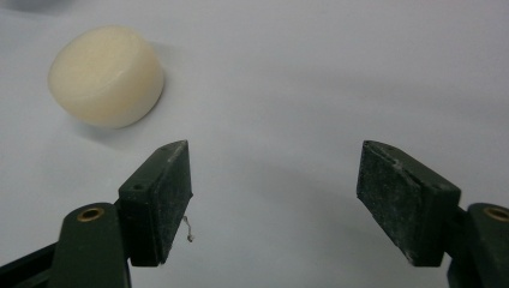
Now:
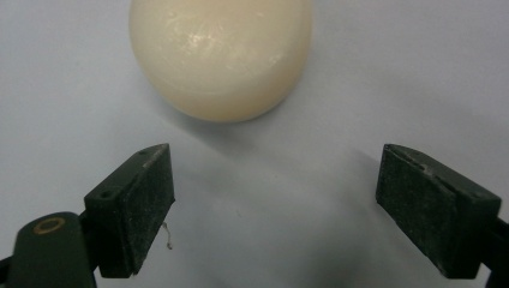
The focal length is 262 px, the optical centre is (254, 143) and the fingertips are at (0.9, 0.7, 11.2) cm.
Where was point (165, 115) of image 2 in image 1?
[81, 134]
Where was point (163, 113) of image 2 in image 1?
[78, 132]
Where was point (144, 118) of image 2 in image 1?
[67, 138]
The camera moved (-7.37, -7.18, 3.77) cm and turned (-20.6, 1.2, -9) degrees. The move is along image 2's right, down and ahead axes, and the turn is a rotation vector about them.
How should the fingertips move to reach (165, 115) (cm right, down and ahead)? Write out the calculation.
Same point in image 1: (81, 134)
Lens distortion: small
Corrected for the turn = (81, 134) rotated by (20.6, -1.2, 9) degrees = (66, 1)
Parallax in y = 1 - 115 = -114 px
Pixels from centre = 1 - 143 = -142 px
Depth = (focal length * move down - pixels from centre * move ahead) / parallax = (262 * (-7.18) - (-142) * 3.77) / (-114) = (-1881.16 - (-535.34)) / (-114) = -1345.82 / (-114) = 11.8 cm
Right of the camera = (x - centre x) * depth / focal length = (165 - 254) * 11.8 / 262 = -4.0 cm
Down from the camera = (y - centre y) * depth / focal length = (115 - 143) * 11.8 / 262 = -1.3 cm
Offset = (right, down, depth) - fingertips = (-4.0, -1.3, 11.8) - (0.9, 0.7, 11.2) = (-4.9, -2.0, 0.6) cm
Would closing now pinch that exact spot? maybe
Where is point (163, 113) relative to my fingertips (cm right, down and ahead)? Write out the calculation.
Same point in image 1: (78, 132)
Lens distortion: small
Corrected for the turn = (78, 132) rotated by (20.6, -1.2, 9) degrees = (63, -2)
Parallax in y = -2 - 113 = -115 px
Pixels from centre = -2 - 143 = -145 px
Depth = (focal length * move down - pixels from centre * move ahead) / parallax = (262 * (-7.18) - (-145) * 3.77) / (-115) = (-1881.16 - (-546.65)) / (-115) = -1334.51 / (-115) = 11.6 cm
Right of the camera = (x - centre x) * depth / focal length = (163 - 254) * 11.6 / 262 = -4.0 cm
Down from the camera = (y - centre y) * depth / focal length = (113 - 143) * 11.6 / 262 = -1.3 cm
Offset = (right, down, depth) - fingertips = (-4.0, -1.3, 11.6) - (0.9, 0.7, 11.2) = (-4.9, -2.0, 0.4) cm
Would closing now pinch that exact spot? maybe
